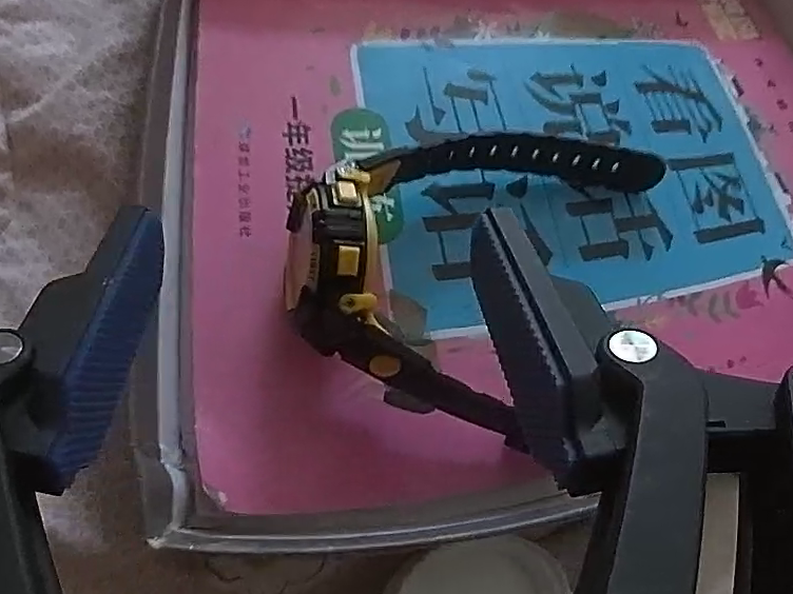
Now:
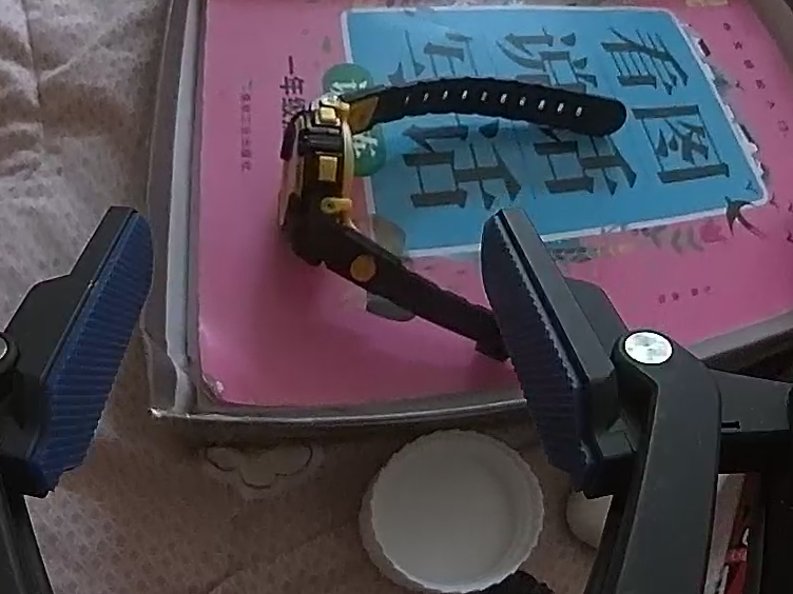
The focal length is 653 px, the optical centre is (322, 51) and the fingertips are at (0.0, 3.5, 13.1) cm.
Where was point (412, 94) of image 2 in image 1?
[436, 153]
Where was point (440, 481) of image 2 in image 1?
[464, 577]
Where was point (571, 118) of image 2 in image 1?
[605, 174]
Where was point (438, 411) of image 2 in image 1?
[466, 522]
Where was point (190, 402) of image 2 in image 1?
[188, 512]
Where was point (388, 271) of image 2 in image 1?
[414, 371]
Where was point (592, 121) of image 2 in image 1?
[627, 177]
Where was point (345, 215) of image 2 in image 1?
[367, 312]
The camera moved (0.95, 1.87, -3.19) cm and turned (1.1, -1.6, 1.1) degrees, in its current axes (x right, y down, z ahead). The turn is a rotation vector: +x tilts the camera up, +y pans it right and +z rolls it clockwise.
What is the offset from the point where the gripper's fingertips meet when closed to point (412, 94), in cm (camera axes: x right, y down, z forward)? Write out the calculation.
In image 1: (436, 153)
Lens distortion: small
Corrected for the turn = (436, 153) rotated by (-1.1, 1.6, -1.1) degrees = (457, 164)
Parallax in y = 164 − 94 = 70 px
Pixels from centre = 164 − 51 = 113 px
Depth = (focal length × move down − pixels from centre × move ahead) ÷ parallax = (653 × 1.87 − 113 × (-3.19)) ÷ 70 = (1221.11 − (-360.47)) ÷ 70 = 1581.58 ÷ 70 = 22.6 cm
Right of the camera = (x − centre x) × depth ÷ focal length = (412 − 322) × 22.6 ÷ 653 = 3.1 cm
Down from the camera = (y − centre y) × depth ÷ focal length = (94 − 51) × 22.6 ÷ 653 = 1.5 cm
From the fingertips = (right, down, depth) − fingertips = (3.1, 1.5, 22.6) − (0.0, 3.5, 13.1) = (3.1, -2.0, 9.5) cm
If I closed now, would that point be between the fingertips? no
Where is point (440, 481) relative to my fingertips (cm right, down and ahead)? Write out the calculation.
In image 1: (464, 577)
Lens distortion: too large to triangulate
Depth by eye ≈ 14.6 cm
Right of the camera ≈ 3.2 cm
Down from the camera ≈ 11.6 cm
From the fingertips = (right, down, depth) − fingertips = (3.2, 11.6, 14.6) − (0.0, 3.5, 13.1) = (3.2, 8.1, 1.5) cm
If I closed now, would that point be between the fingertips? no
